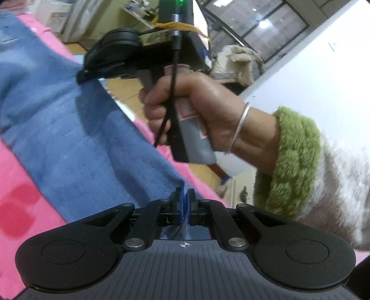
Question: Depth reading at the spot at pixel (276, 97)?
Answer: 97.7 centimeters.

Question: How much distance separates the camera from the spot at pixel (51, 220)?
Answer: 13.2 centimeters.

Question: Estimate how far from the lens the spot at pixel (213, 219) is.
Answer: 8.1 centimeters.

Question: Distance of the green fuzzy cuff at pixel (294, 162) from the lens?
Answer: 12.8 centimeters.

